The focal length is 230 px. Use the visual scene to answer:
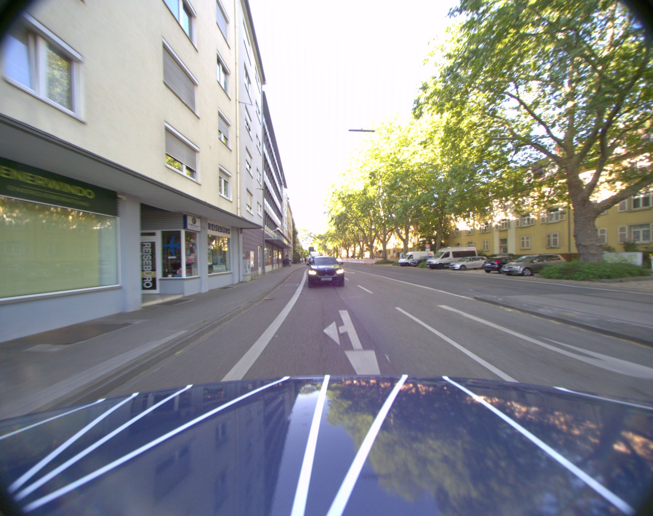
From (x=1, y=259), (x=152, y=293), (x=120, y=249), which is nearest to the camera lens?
(x=1, y=259)

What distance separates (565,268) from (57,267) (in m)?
22.9

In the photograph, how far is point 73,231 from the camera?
5.54 meters

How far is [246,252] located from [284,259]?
25487 millimetres

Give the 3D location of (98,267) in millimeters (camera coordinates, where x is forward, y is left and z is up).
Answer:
(6052, 6040, -192)

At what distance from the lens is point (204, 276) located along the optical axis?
31.5 ft

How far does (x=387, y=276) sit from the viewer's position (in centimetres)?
1803

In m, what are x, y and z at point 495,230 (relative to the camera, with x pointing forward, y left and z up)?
(35.15, -25.76, 4.55)

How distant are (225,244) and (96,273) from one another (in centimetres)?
610

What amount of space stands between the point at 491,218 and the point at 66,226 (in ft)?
147

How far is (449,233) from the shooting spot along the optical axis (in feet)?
153

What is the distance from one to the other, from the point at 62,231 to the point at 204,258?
4.42m

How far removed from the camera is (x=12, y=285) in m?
4.47

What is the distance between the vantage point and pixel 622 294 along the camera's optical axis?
28.9 ft

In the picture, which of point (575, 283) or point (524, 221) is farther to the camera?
point (524, 221)

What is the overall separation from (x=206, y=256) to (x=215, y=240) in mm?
3540

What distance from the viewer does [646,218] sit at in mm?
19659

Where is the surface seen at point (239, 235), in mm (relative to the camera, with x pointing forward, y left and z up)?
(12888, 4948, 1422)

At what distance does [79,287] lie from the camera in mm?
5632

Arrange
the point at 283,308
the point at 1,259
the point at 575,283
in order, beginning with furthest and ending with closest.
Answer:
1. the point at 575,283
2. the point at 283,308
3. the point at 1,259

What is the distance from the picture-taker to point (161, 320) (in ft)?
19.5

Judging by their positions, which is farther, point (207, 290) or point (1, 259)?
point (207, 290)

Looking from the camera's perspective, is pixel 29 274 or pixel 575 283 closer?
pixel 29 274
